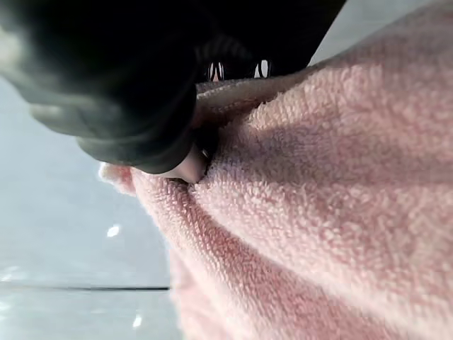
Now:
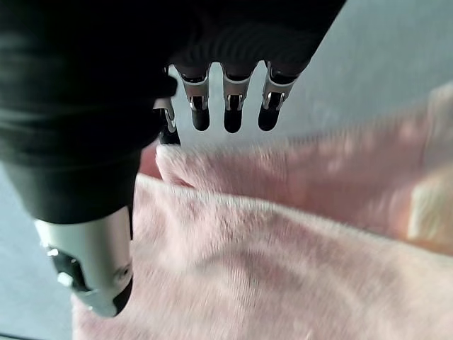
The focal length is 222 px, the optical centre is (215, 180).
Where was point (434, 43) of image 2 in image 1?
out of view
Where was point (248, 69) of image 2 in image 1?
on the gripper
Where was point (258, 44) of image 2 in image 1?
on the gripper
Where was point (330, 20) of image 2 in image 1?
on the gripper
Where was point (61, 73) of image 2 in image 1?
on the gripper
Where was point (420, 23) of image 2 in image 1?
out of view
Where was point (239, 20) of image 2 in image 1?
on the gripper
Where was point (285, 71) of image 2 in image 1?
on the gripper
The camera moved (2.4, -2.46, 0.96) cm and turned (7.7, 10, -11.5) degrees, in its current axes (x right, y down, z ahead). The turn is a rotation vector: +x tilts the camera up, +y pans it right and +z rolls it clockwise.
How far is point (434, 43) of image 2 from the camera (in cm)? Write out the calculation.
Match in image 1: out of view, so can't triangulate
Depth by eye ≈ 23.6 cm
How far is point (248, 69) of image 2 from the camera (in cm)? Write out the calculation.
Match in image 1: it moves with the camera, so can't triangulate
Depth by eye ≈ 11.7 cm
